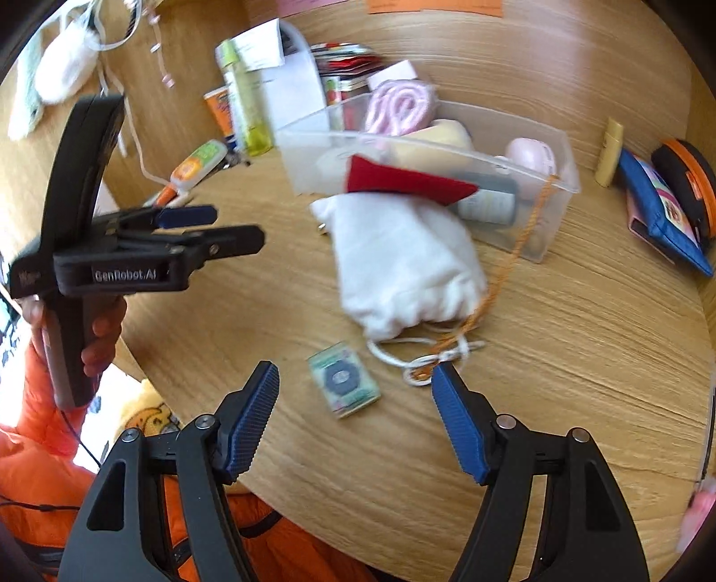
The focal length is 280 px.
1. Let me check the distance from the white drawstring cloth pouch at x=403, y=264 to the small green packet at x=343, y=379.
6.6 cm.
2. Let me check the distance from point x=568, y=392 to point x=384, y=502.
11.8 cm.
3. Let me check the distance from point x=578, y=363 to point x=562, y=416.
3.8 cm.
